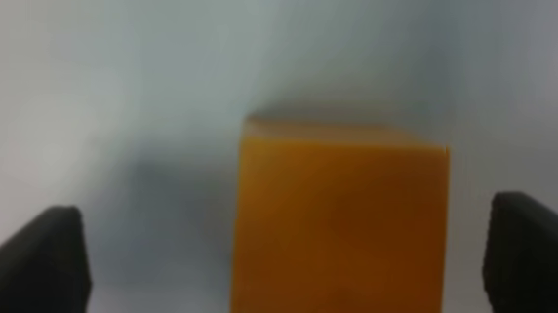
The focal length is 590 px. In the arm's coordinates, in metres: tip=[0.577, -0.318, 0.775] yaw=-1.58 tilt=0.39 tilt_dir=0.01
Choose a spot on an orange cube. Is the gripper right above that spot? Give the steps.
Orange cube: pixel (341, 219)
Spot straight below the gripper: (279, 233)
Gap right in the image ≈ 0.011 m
Gap up in the image ≈ 0.006 m
Image right, in the arm's axes = (cos(yaw), sin(yaw)) = (cos(-1.58), sin(-1.58)) = (-0.009, -1.000)
Image up, in the arm's axes = (-sin(yaw), cos(yaw)) = (1.000, -0.009)
Move = gap right × image right + gap up × image up = 0.011 × (-0.009, -1.000) + 0.006 × (1.000, -0.009) = (0.006, -0.011) m
New position = tip + move = (0.577, -0.318) + (0.006, -0.011) = (0.583, -0.329) m
Length of the move = √(0.006² + (-0.011)²) = 0.013 m
Lined up (within 0.02 m)? 0.013 < 0.02, so yes
